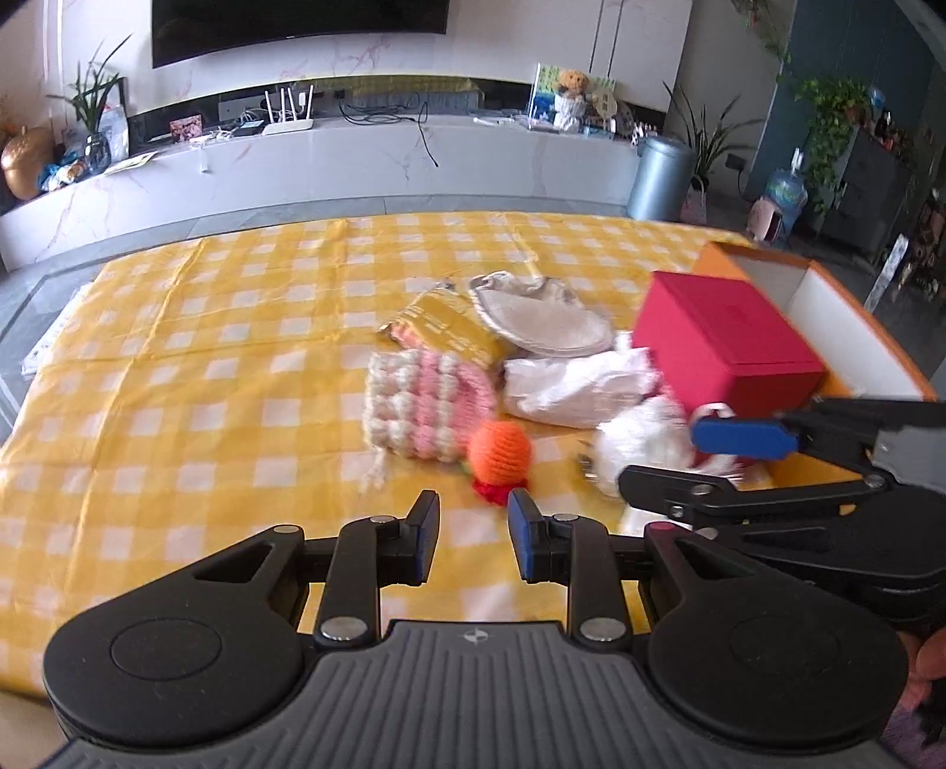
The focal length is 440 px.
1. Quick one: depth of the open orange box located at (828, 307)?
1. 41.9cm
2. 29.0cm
1
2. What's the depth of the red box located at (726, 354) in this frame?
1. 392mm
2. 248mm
2
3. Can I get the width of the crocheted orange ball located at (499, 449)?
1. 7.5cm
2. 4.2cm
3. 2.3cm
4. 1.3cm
2
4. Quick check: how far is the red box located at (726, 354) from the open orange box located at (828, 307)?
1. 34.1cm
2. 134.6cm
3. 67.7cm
1
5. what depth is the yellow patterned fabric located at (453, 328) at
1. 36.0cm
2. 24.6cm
1
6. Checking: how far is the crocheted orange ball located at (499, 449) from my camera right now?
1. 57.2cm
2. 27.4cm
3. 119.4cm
2
